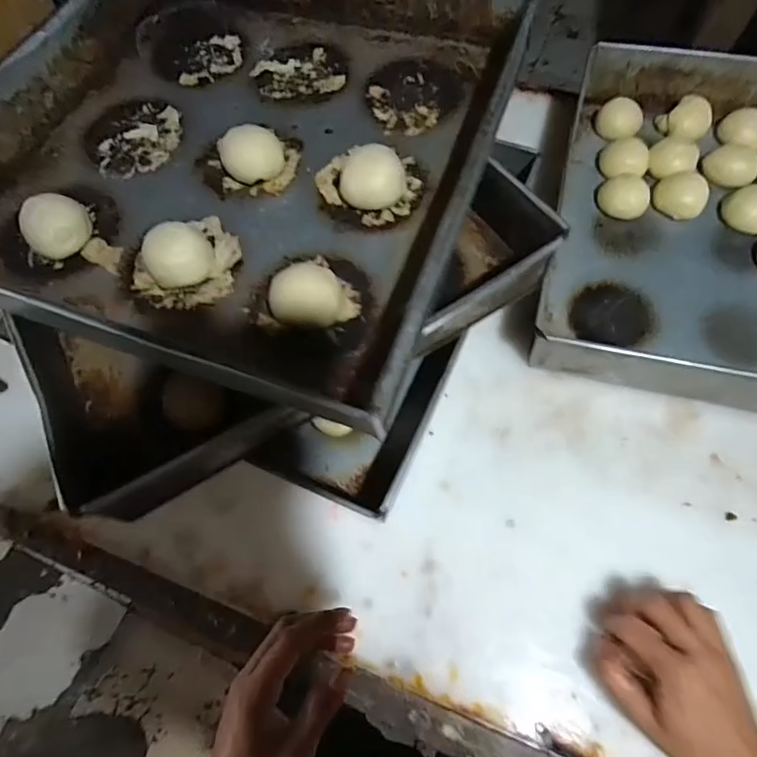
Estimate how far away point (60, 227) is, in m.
0.36
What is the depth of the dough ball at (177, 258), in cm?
35.7
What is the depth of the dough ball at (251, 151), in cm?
40.1
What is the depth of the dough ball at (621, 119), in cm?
58.9
